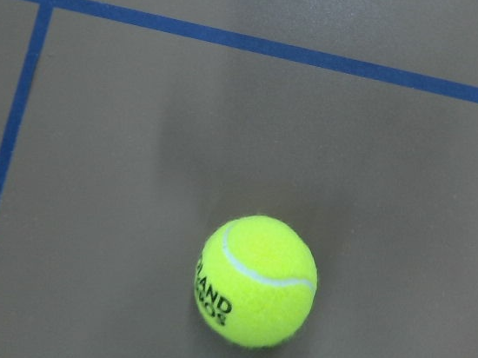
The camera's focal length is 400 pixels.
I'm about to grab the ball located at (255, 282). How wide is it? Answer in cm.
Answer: 6.7
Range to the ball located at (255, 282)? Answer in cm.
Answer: 20.3
